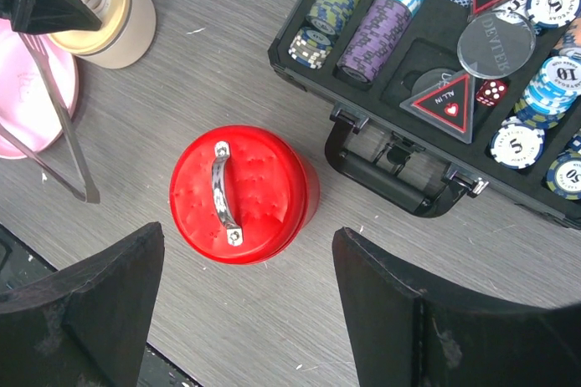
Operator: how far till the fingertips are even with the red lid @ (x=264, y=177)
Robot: 9 cm.
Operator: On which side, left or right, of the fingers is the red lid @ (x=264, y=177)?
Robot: Right.
